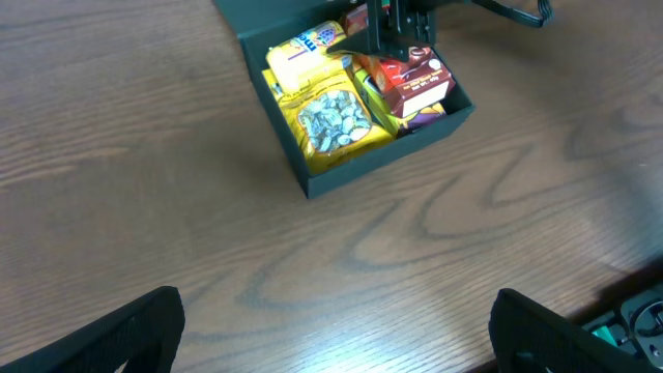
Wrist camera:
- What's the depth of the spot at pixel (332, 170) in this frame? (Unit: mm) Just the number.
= 326
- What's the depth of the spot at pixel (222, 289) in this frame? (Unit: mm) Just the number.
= 368
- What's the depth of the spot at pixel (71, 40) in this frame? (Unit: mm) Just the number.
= 439
